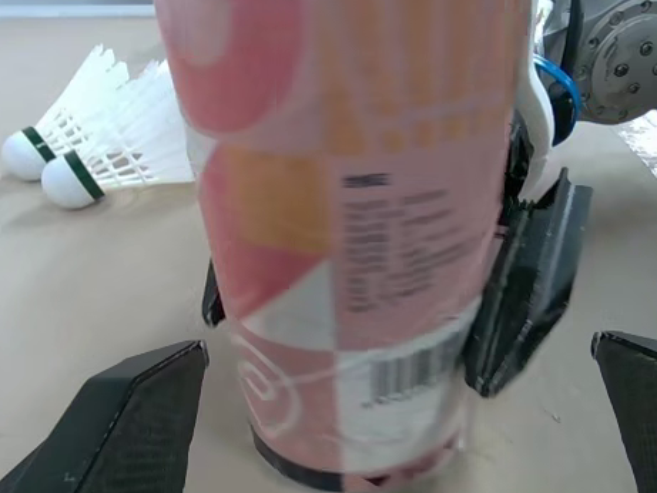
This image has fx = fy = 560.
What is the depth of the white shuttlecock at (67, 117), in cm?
31.1
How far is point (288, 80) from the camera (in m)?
0.078
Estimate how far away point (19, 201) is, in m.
0.284
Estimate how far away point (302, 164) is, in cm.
8.6
